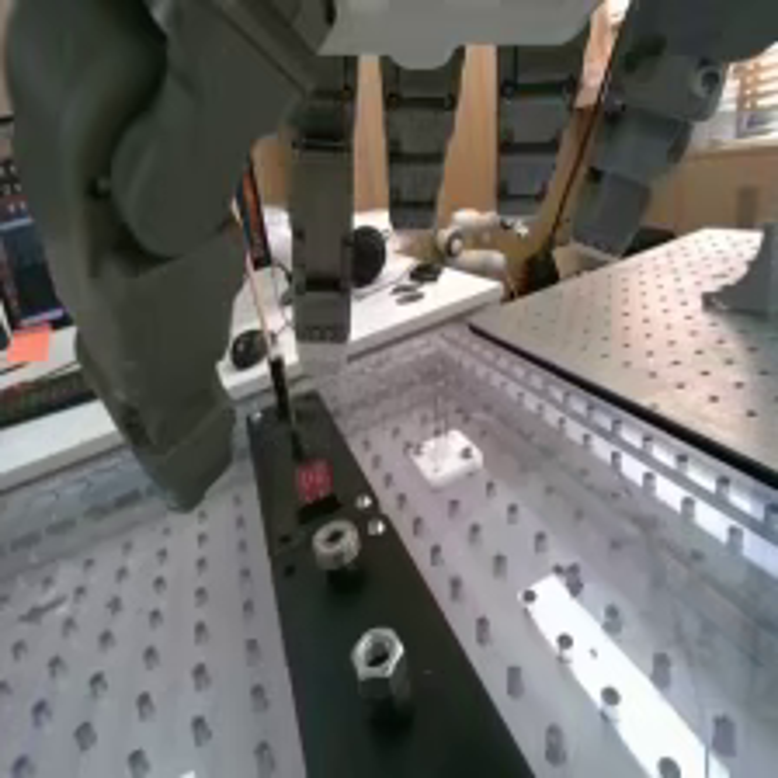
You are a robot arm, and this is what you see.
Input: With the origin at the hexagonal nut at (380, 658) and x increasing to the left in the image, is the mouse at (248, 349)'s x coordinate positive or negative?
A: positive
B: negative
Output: A
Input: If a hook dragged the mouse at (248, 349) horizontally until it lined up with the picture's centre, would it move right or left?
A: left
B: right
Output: B
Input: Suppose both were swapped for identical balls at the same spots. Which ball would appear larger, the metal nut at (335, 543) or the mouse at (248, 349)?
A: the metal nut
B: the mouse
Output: A
